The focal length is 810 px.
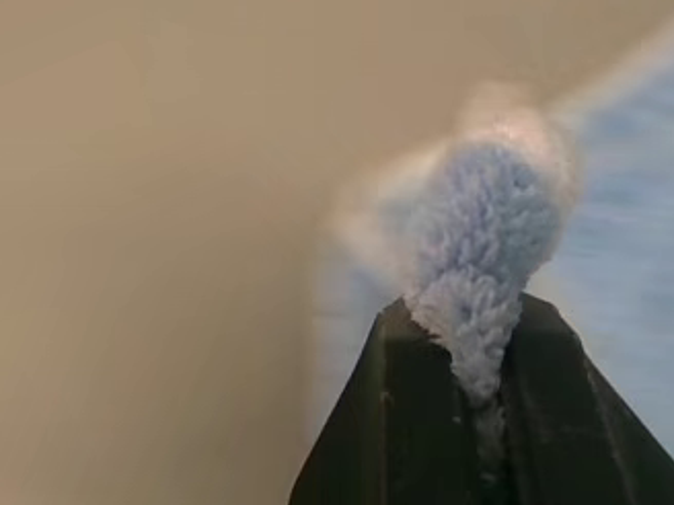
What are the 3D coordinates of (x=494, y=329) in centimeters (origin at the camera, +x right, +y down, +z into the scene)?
(1.5, 0.7, 7.5)

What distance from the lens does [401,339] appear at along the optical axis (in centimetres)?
7.6

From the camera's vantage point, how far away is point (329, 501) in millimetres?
64

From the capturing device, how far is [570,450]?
6.6 centimetres

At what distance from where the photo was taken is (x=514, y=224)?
0.253 ft

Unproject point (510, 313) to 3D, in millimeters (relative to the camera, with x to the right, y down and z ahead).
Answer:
(16, 6, 76)

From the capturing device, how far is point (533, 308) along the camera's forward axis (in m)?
0.08

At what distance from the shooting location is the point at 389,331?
0.08 meters

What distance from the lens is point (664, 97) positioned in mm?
253

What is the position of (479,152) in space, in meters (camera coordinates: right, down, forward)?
(0.014, -0.010, 0.079)

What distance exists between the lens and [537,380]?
7.1 centimetres

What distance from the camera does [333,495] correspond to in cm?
6.5
